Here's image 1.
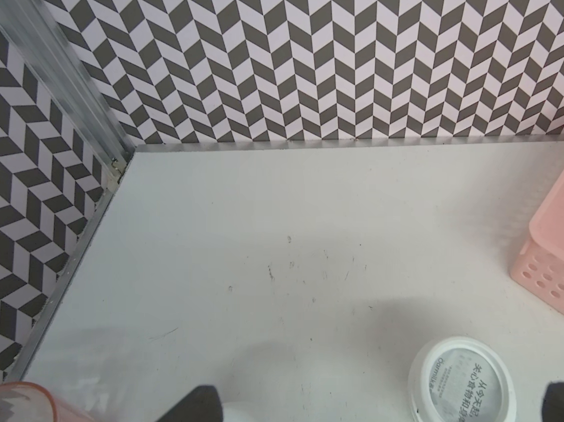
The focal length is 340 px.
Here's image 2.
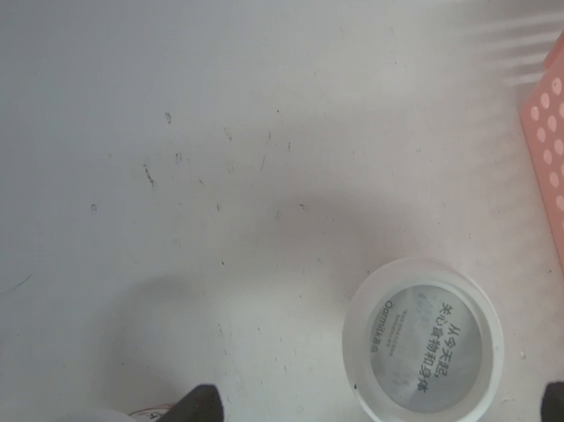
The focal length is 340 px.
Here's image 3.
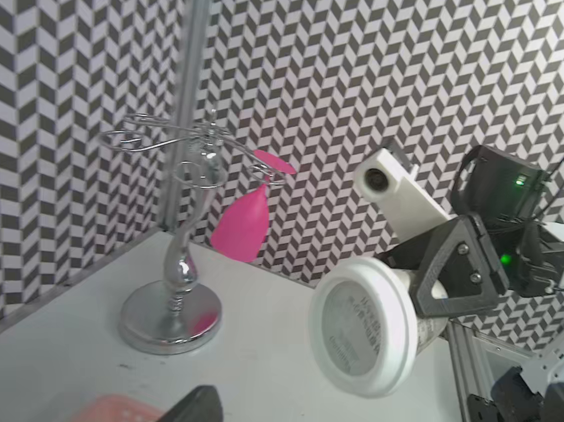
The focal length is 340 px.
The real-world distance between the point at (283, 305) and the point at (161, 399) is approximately 28.1 centimetres.
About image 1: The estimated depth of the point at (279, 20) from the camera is 38.5 centimetres.
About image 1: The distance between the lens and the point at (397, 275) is 33.8 centimetres.
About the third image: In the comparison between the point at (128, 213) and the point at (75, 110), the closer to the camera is the point at (75, 110).
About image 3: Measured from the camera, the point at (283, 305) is 74.2 centimetres away.
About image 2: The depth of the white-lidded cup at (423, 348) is 14.2 centimetres.
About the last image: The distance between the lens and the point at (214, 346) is 60.8 centimetres.
